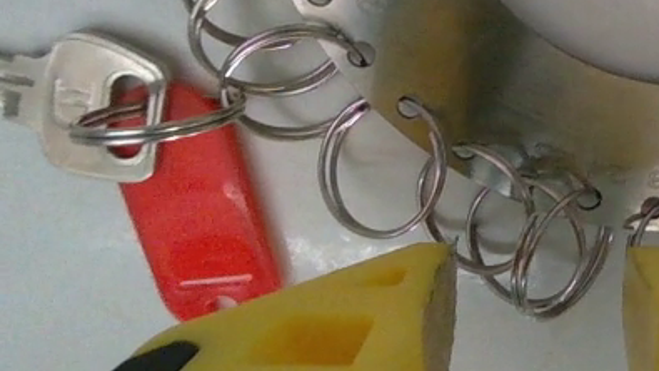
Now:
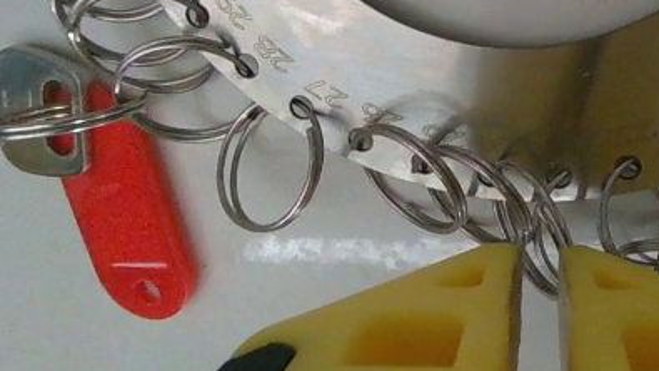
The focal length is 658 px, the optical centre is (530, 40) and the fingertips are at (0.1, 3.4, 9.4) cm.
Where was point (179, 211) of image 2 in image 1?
[267, 220]
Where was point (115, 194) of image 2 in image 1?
[192, 200]
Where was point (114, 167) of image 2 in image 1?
[196, 173]
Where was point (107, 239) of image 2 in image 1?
[176, 250]
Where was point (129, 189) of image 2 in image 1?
[212, 195]
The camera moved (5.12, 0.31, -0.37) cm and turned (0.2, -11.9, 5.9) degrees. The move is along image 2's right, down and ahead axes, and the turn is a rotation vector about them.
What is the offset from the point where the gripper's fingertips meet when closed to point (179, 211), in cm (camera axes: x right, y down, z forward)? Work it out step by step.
Same point in image 1: (267, 220)
Lens distortion: small
With the camera's turn undone = (267, 220) rotated by (-0.2, 11.9, -5.9) degrees = (433, 230)
Shift in x = 433 − 179 = 254 px
Pixels from centre = 433 − 530 = -97 px
Depth = (focal length × move right − pixels from centre × move ahead) / shift = (658 × 5.12 − (-97) × (-0.37)) / 254 = (3368.96 − 35.89) / 254 = 3333.07 / 254 = 13.1 cm
Right of the camera = (x − centre x) × depth / focal length = (179 − 530) × 13.1 / 658 = -7.0 cm
Down from the camera = (y − centre y) × depth / focal length = (211 − 40) × 13.1 / 658 = 3.4 cm
Offset = (right, down, depth) − fingertips = (-7.0, 3.4, 13.1) − (0.1, 3.4, 9.4) = (-7.1, 0.0, 3.7) cm
Would closing now pinch that exact spot? no
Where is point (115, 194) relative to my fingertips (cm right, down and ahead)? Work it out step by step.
Same point in image 1: (192, 200)
Lens distortion: small
With the camera's turn undone = (192, 200) rotated by (-0.2, 11.9, -5.9) degrees = (366, 215)
Shift in x = 366 − 115 = 251 px
Pixels from centre = 366 − 530 = -164 px
Depth = (focal length × move right − pixels from centre × move ahead) / shift = (658 × 5.12 − (-164) × (-0.37)) / 251 = (3368.96 − 60.68) / 251 = 3308.28 / 251 = 13.2 cm
Right of the camera = (x − centre x) × depth / focal length = (115 − 530) × 13.2 / 658 = -8.3 cm
Down from the camera = (y − centre y) × depth / focal length = (194 − 40) × 13.2 / 658 = 3.1 cm
Offset = (right, down, depth) − fingertips = (-8.3, 3.1, 13.2) − (0.1, 3.4, 9.4) = (-8.4, -0.3, 3.8) cm
Would closing now pinch that exact spot? no
